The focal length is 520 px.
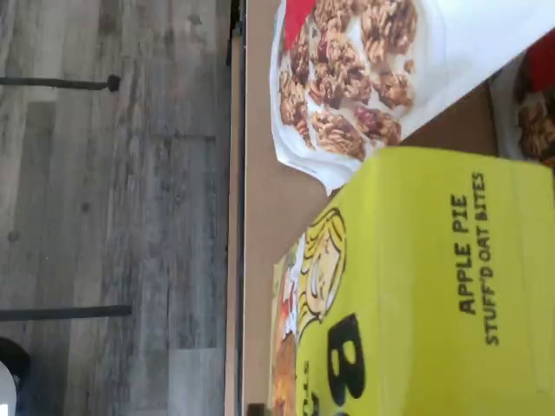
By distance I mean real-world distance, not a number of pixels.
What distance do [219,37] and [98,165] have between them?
15.49 inches

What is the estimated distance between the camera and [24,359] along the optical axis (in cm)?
83.7

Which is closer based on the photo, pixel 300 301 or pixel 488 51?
pixel 488 51

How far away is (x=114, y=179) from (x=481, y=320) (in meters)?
0.998

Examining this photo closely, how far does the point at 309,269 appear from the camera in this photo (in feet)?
0.599

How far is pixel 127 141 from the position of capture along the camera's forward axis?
41.81 inches

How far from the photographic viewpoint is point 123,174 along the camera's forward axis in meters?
1.040

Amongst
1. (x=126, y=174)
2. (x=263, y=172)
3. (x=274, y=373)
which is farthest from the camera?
(x=126, y=174)

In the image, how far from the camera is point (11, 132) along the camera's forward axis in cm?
104.0

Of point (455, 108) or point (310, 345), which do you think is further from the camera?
point (455, 108)

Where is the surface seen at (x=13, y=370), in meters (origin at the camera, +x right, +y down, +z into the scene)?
(-0.397, 0.223, 0.769)

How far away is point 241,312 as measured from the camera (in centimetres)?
27.7

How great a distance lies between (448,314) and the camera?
11.7cm

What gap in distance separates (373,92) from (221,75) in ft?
3.239

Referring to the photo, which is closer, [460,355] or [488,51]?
[460,355]

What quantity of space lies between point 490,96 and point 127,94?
0.916 meters

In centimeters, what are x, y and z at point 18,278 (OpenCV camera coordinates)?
(-48.3, 11.1, 95.5)

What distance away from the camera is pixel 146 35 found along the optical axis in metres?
1.143

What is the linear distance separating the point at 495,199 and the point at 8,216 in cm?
103.2

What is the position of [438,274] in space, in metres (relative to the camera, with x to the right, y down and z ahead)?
(0.035, 0.013, 0.120)

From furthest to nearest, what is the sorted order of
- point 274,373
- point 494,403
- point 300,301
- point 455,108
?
point 455,108, point 274,373, point 300,301, point 494,403

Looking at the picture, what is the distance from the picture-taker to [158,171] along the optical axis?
105.2 cm

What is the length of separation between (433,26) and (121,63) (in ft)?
3.482
